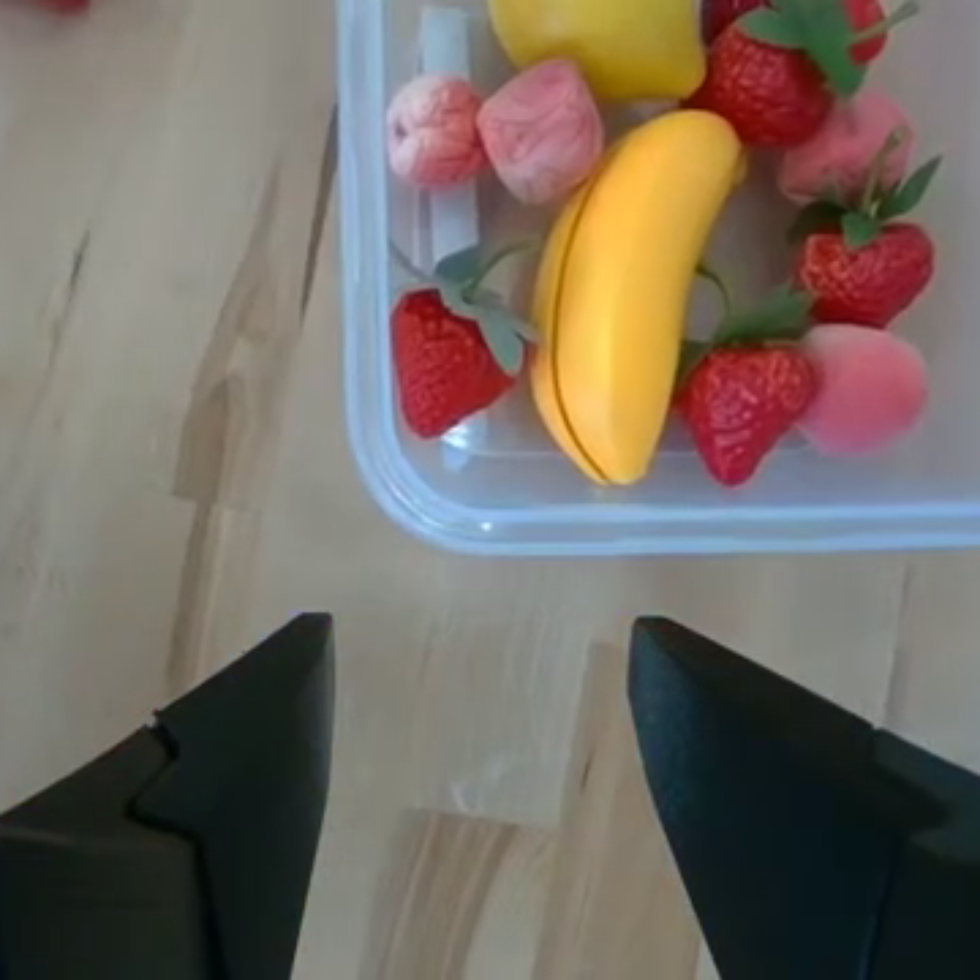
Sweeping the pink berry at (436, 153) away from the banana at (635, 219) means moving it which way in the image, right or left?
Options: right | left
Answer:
left
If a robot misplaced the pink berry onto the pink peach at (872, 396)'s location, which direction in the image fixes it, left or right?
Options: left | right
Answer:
left
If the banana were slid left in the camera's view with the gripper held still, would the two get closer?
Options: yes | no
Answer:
yes
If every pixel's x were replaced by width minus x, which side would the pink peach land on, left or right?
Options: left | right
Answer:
left
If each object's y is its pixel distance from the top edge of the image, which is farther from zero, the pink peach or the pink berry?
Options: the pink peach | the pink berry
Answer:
the pink peach
